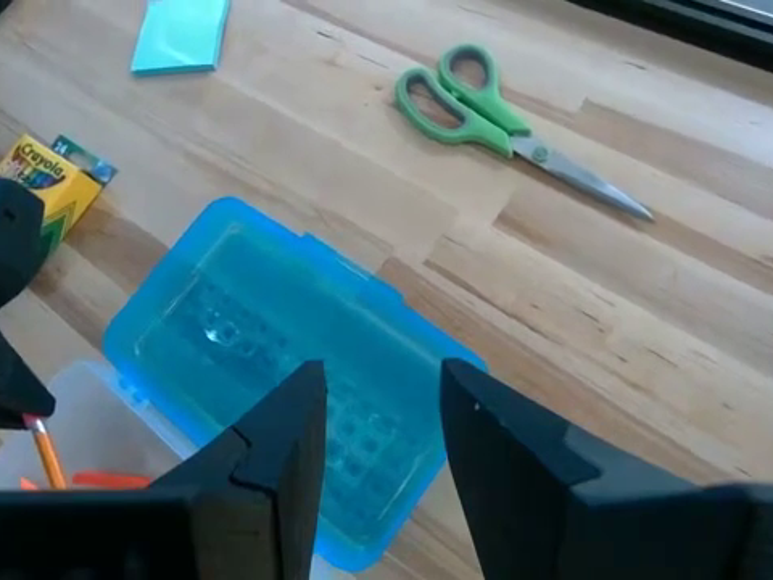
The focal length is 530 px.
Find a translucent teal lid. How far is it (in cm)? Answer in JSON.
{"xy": [253, 303], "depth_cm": 35.7}
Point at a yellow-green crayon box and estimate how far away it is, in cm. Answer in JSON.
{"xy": [63, 184], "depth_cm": 39.3}
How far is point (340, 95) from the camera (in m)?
0.404
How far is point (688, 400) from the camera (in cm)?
29.2
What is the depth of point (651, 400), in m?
0.295
